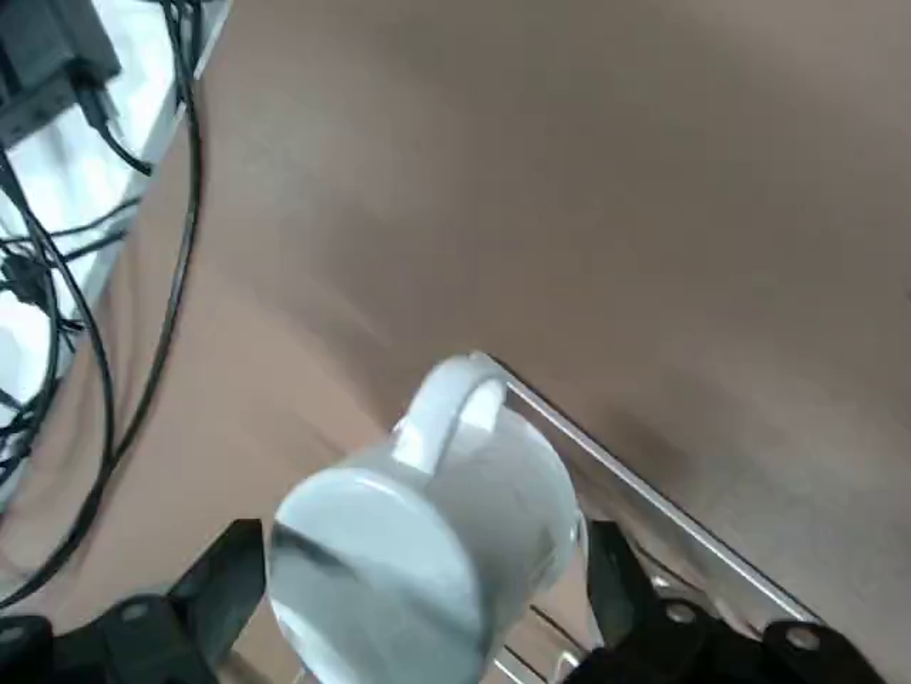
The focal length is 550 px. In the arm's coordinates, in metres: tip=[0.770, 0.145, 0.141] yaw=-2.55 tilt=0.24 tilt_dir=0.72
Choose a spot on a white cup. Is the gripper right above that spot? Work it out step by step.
White cup: pixel (427, 536)
Spot straight below the gripper: (428, 529)
Error right in the image ≈ 0.005 m
Error up in the image ≈ 0.006 m
Image right, in the arm's axes = (cos(yaw), sin(yaw)) = (cos(-2.55), sin(-2.55)) = (-0.830, -0.558)
Image up, in the arm's axes = (-sin(yaw), cos(yaw)) = (0.558, -0.830)
Move = error right * image right + error up * image up = 0.005 * (-0.830, -0.558) + 0.006 * (0.558, -0.830) = (-0.001, -0.008) m
New position = tip + move = (0.770, 0.145) + (-0.001, -0.008) = (0.769, 0.137) m
Distance to move = sqrt((-0.001)^2 + (-0.008)^2) = 0.008 m
Lined up (within 0.02 m)? 0.008 < 0.02, so yes
